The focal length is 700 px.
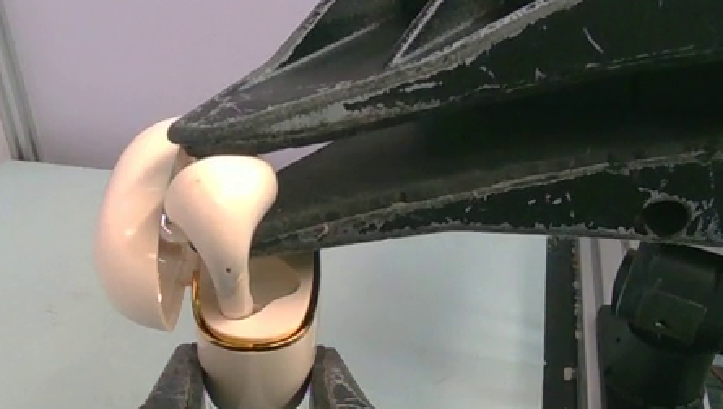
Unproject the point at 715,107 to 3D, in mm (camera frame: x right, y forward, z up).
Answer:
(58, 126, 16)

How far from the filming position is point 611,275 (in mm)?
690

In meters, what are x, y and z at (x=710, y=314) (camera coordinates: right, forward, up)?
(0.219, 0.464, -0.071)

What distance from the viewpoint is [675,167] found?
12.4 centimetres

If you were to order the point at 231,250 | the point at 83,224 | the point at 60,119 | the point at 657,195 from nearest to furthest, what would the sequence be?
the point at 231,250
the point at 657,195
the point at 83,224
the point at 60,119

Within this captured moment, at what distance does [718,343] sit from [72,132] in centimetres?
79.4

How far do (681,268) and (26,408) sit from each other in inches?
19.36

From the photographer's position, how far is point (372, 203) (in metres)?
0.117

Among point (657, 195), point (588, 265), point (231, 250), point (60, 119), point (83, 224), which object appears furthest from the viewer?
point (60, 119)

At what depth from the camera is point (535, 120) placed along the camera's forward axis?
12.6 cm

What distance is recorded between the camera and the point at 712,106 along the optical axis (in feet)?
0.413

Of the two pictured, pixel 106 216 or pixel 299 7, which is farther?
pixel 299 7

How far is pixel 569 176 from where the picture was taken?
0.402 feet

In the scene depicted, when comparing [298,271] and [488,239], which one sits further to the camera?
[488,239]

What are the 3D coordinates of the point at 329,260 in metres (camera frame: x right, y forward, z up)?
(-0.035, 0.722, -0.058)

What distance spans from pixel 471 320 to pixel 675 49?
0.543 m

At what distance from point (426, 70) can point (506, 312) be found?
0.568 meters

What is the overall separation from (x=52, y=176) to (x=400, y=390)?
1.875 ft

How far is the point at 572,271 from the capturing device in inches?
28.24

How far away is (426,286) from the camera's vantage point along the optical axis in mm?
685

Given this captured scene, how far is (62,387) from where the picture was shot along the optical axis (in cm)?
54.7

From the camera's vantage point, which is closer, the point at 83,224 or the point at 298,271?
the point at 298,271
